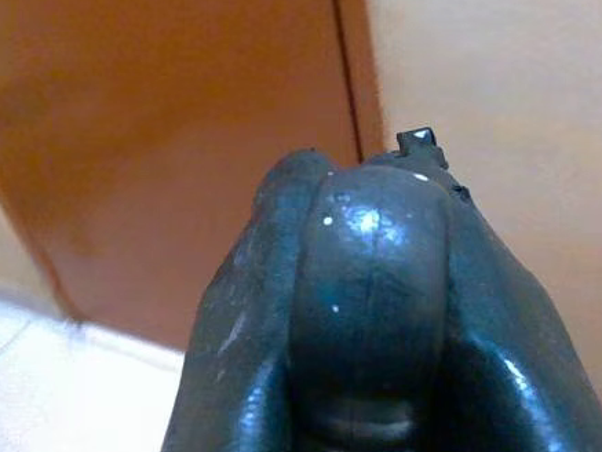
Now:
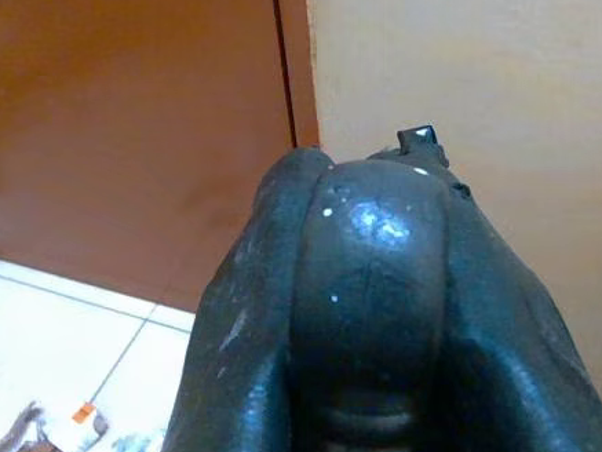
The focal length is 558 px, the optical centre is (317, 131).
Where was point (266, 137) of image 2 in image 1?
hidden
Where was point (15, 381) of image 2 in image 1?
[106, 445]
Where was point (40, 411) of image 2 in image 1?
out of view
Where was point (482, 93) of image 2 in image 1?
[558, 166]
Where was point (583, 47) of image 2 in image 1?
out of view
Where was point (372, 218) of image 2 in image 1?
moved
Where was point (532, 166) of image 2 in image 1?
out of view
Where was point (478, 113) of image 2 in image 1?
[555, 186]
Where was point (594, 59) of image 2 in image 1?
out of view
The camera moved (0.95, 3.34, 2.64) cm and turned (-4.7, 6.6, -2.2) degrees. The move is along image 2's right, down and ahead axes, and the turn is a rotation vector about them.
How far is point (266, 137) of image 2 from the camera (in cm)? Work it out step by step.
Match in image 1: hidden, so can't triangulate
Depth by eye: about 70.0 cm
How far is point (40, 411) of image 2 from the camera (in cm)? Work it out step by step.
Match in image 1: out of view, so can't triangulate
Depth by eye: about 90.7 cm
